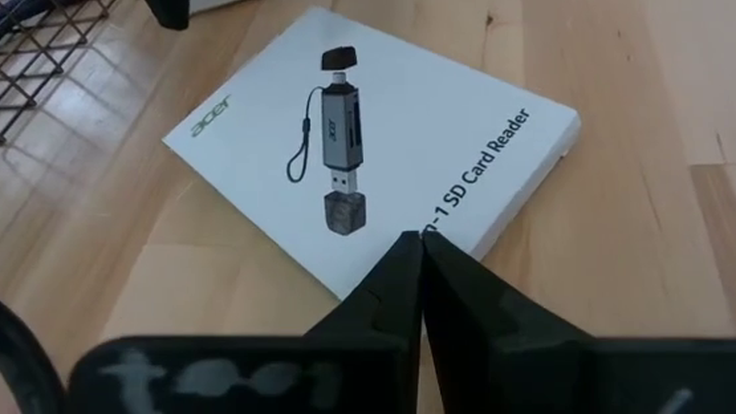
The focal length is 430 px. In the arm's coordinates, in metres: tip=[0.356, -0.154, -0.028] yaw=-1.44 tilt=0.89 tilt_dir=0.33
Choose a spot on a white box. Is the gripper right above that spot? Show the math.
White box: at (442, 110)
Going straight down, the gripper lands at: (436, 273)
Error right in the image: about 0.006 m
Error up in the image: about 0.047 m
Image right, in the arm's axes = (cos(yaw), sin(yaw)) = (cos(-1.44), sin(-1.44)) = (0.130, -0.991)
Image up, in the arm's axes = (-sin(yaw), cos(yaw)) = (0.991, 0.130)
Move = error right * image right + error up * image up = 0.006 * (0.130, -0.991) + 0.047 * (0.991, 0.130) = (0.047, 0.000) m
New position = tip + move = (0.356, -0.154) + (0.047, 0.000) = (0.403, -0.154) m
Distance to move = sqrt(0.047^2 + 0.000^2) = 0.047 m
Lined up (within 0.02 m)? 0.047 >= 0.02, so no
